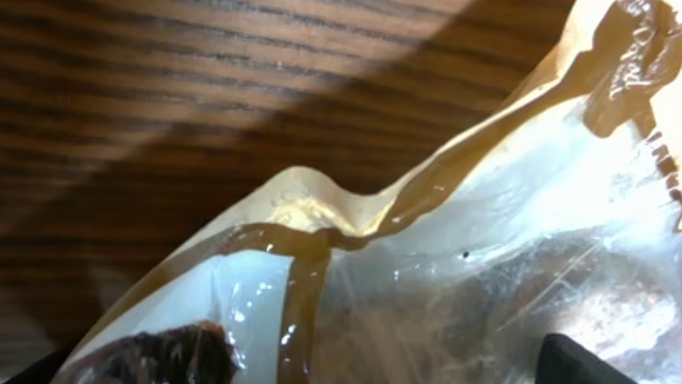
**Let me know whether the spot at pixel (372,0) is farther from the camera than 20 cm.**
no

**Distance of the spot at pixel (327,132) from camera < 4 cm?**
no

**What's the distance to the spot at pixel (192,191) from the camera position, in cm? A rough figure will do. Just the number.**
9

